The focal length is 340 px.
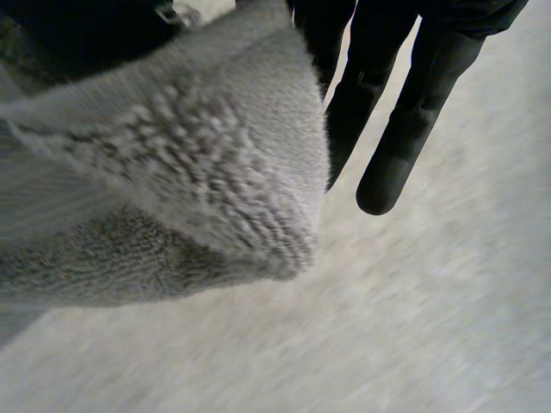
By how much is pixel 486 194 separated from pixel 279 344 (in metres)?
0.604

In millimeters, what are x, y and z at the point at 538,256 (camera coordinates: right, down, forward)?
(715, 143, 903)

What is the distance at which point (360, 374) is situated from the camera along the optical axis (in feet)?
2.371

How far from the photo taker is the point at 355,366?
717mm

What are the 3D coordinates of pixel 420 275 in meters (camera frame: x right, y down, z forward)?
(0.333, 0.162, 0.761)

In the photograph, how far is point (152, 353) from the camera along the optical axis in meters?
0.562

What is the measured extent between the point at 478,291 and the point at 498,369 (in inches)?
9.56

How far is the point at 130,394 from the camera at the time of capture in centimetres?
55.5

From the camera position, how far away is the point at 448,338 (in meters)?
0.811

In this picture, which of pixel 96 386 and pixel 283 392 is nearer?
pixel 96 386

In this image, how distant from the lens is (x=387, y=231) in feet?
2.343

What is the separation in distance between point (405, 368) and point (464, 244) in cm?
32.0

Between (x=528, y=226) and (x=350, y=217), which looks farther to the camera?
(x=528, y=226)

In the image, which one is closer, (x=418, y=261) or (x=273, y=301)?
(x=273, y=301)

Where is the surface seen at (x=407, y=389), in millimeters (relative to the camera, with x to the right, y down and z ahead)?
(312, 429, 776)

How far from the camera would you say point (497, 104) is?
795 mm

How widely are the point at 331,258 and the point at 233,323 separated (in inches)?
8.84

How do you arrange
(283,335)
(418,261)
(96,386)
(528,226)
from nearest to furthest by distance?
(96,386)
(283,335)
(418,261)
(528,226)

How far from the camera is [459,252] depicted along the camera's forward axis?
0.796 m

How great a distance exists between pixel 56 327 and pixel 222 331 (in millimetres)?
259

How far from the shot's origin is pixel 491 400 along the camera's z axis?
0.886m

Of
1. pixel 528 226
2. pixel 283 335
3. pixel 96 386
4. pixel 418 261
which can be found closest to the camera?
pixel 96 386

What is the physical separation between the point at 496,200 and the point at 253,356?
0.682m
